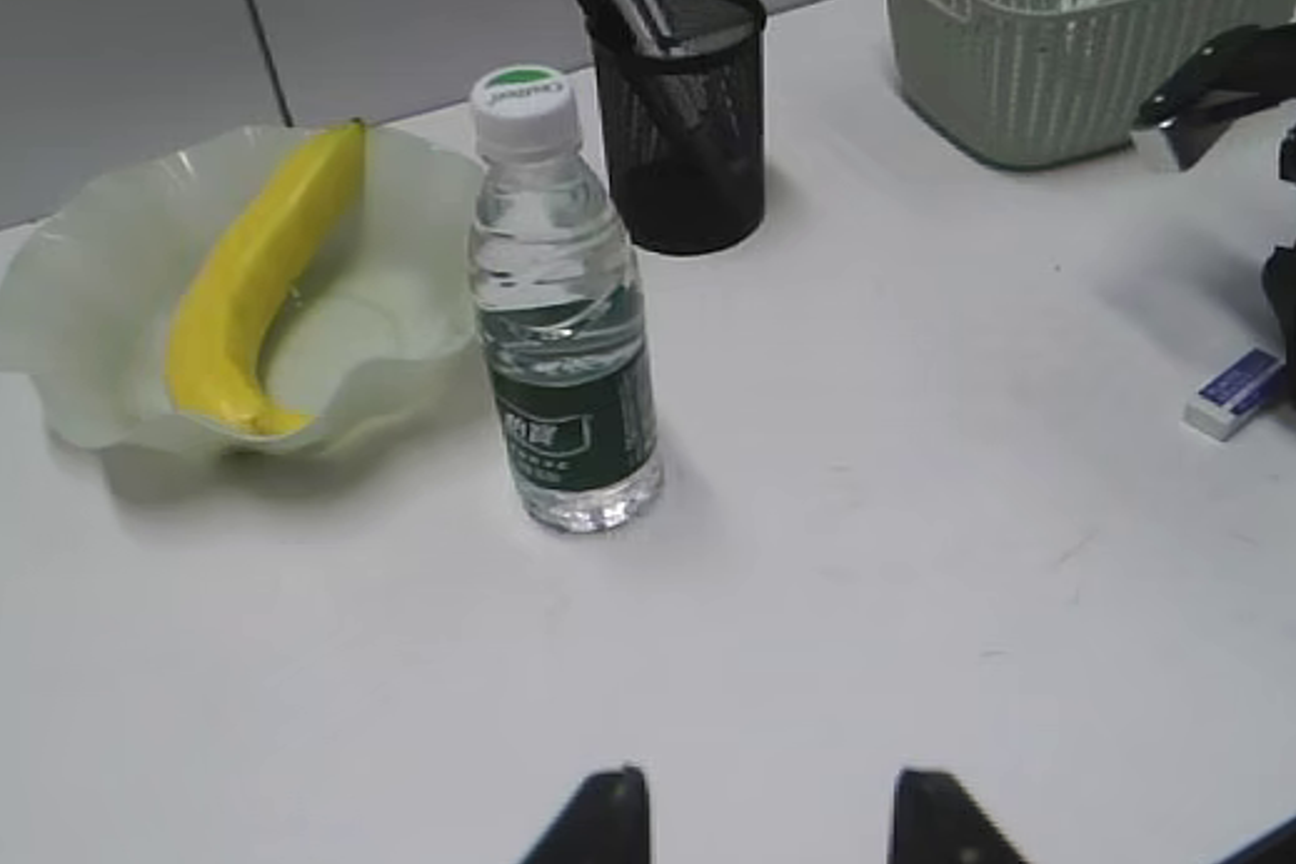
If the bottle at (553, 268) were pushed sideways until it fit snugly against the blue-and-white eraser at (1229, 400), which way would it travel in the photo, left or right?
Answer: right
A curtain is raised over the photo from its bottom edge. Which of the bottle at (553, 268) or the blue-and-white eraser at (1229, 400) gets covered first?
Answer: the blue-and-white eraser
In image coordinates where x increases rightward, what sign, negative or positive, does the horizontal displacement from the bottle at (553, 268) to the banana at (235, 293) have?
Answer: negative
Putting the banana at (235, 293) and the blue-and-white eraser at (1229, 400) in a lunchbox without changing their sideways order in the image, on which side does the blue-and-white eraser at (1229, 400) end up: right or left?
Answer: right
